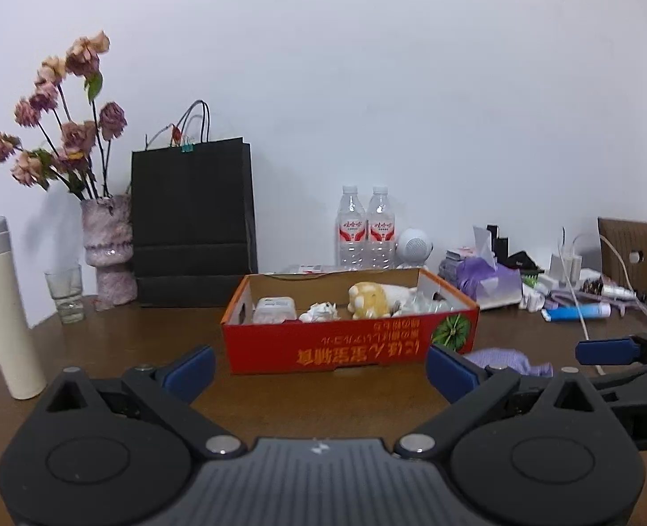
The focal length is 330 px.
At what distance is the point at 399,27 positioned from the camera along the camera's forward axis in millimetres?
645

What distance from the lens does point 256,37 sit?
630 millimetres

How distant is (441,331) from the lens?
0.400m

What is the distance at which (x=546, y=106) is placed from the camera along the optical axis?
0.708m

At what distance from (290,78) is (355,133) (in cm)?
19.7

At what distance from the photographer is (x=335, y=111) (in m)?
0.686

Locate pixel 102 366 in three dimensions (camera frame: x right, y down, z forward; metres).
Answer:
(-0.317, 0.149, 0.383)

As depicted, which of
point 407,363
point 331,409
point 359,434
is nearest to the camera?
point 359,434

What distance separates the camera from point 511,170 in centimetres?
74.3

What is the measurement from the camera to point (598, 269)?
0.830 meters

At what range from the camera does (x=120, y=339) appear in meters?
0.473

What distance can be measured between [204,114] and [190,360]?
69.9cm

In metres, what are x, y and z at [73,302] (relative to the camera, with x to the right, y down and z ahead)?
(-0.504, 0.078, 0.525)

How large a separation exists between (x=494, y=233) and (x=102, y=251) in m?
0.904

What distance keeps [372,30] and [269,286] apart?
63.7 centimetres

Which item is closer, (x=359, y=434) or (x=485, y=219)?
(x=359, y=434)

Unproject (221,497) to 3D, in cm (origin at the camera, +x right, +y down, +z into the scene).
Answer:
(-1.7, 3.8, 4.3)

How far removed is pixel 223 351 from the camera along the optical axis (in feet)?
1.476

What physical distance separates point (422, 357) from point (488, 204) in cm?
52.9

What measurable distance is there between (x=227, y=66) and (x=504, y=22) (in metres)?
0.766

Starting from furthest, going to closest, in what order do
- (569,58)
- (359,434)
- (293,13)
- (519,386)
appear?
(569,58)
(293,13)
(359,434)
(519,386)

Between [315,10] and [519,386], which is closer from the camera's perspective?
[519,386]

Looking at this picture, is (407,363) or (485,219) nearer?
(407,363)
